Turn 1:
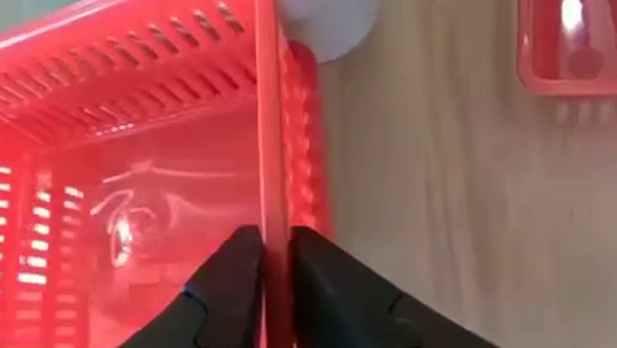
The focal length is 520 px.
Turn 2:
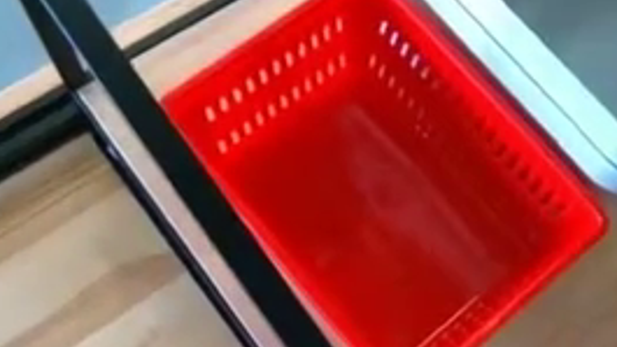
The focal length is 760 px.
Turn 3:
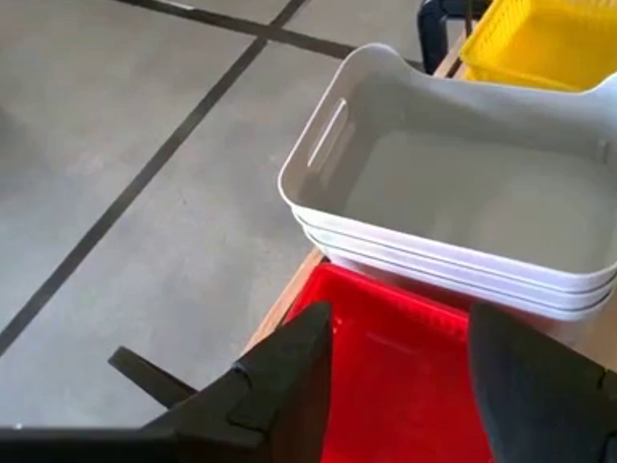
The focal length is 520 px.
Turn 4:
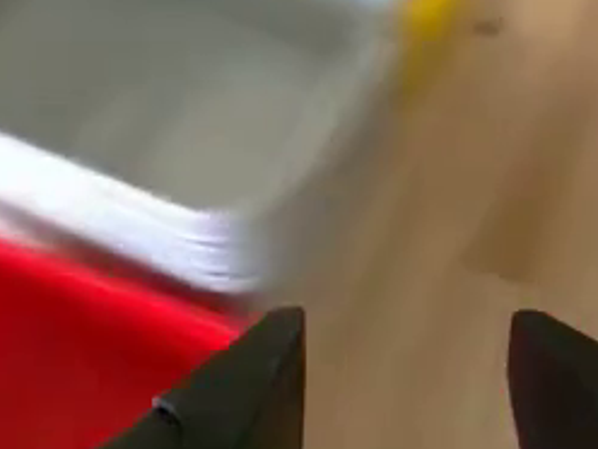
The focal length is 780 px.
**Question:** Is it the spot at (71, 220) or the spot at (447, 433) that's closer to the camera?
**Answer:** The spot at (71, 220).

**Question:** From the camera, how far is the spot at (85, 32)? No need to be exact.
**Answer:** 0.37 m.

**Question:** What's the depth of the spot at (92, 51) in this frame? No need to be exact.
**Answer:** 0.37 m.

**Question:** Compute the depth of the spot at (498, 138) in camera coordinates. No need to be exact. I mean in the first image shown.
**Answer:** 0.23 m.

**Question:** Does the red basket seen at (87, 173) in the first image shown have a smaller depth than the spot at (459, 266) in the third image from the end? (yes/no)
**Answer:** Yes.

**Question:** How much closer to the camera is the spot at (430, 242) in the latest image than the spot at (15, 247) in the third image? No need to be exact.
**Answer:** 1.54 m.

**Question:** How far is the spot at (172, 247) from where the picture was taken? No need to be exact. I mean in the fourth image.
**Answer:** 0.25 m.

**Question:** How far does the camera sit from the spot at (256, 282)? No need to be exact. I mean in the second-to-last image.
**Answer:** 1.51 m.

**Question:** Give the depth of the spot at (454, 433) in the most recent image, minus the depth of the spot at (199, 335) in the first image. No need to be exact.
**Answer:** 0.29 m.

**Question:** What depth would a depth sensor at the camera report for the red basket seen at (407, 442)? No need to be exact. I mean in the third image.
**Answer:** 0.36 m.

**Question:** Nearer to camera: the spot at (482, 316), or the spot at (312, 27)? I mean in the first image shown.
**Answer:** The spot at (312, 27).

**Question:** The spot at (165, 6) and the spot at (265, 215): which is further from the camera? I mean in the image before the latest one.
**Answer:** The spot at (165, 6).

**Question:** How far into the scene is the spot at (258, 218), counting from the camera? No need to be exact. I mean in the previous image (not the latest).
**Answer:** 1.62 m.

